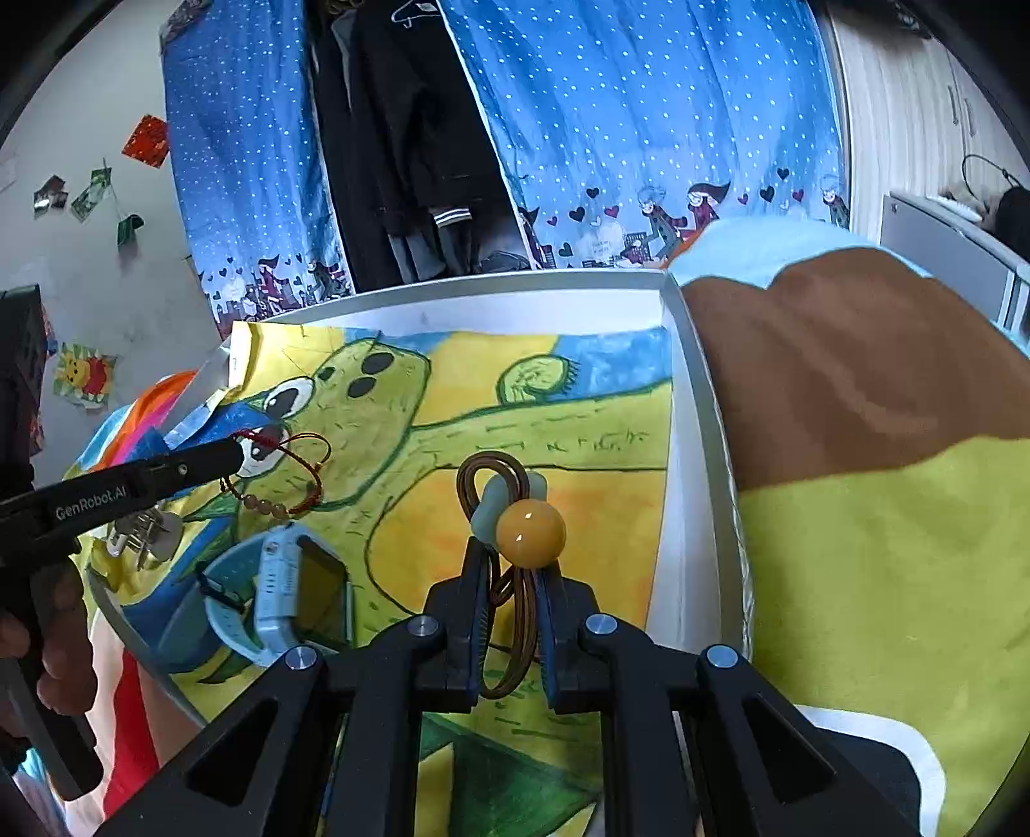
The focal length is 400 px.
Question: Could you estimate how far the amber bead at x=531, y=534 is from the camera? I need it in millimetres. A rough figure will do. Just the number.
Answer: 90

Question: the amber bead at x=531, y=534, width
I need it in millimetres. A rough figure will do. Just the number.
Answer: 17

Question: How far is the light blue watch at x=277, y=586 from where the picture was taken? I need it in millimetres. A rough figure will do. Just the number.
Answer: 105

